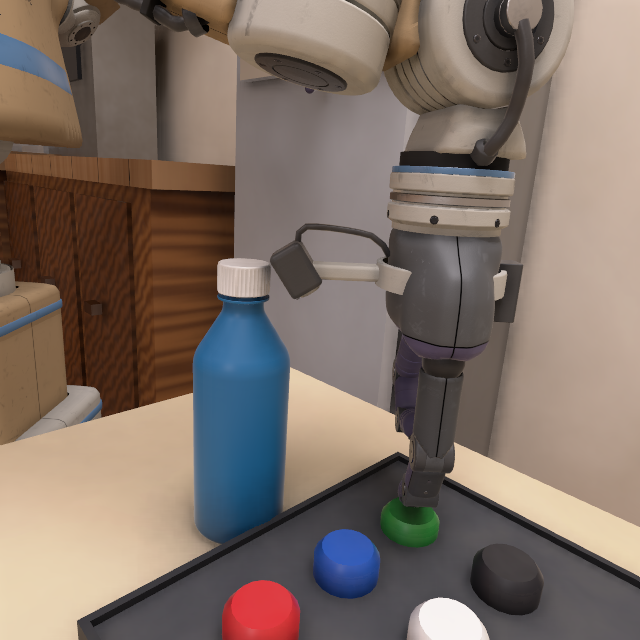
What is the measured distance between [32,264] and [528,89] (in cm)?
197.3

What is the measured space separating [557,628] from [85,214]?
1.447 m

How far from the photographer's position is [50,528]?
0.294 m

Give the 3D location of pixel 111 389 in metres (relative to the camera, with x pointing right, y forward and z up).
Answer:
(-0.595, 1.443, -0.198)

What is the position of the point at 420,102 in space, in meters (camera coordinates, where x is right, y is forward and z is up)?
(0.049, 0.246, 0.106)

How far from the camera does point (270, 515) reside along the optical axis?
0.956 feet

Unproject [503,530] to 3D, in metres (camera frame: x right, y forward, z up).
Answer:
(0.110, 0.302, -0.126)

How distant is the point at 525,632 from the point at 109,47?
6.439 ft

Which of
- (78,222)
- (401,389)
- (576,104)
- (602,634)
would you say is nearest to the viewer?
(602,634)

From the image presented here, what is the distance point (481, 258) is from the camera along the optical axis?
0.751 feet

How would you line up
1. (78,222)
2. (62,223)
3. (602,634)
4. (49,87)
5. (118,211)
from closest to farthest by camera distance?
(602,634) → (49,87) → (118,211) → (78,222) → (62,223)

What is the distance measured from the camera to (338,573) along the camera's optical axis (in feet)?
0.802

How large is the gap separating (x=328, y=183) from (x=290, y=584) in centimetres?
74.2

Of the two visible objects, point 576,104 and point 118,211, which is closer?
point 576,104

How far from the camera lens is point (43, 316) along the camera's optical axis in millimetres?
710

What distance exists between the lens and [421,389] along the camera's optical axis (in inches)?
9.60

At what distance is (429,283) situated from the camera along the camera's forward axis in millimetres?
226

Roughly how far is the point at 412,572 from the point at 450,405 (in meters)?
0.096

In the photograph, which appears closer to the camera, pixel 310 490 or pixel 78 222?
pixel 310 490

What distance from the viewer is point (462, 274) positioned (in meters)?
0.221

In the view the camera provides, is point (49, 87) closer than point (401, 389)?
No

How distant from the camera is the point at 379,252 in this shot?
83.3 cm

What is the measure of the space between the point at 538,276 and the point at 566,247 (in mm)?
77
